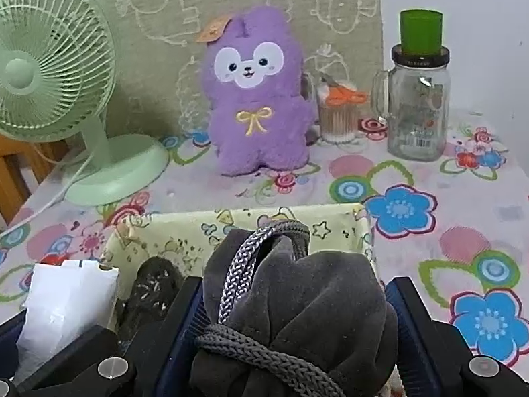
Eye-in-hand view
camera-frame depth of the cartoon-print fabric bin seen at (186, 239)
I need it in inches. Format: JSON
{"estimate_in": 12.5}
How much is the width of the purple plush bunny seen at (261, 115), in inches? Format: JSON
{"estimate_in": 4.9}
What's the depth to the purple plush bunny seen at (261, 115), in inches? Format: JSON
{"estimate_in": 19.8}
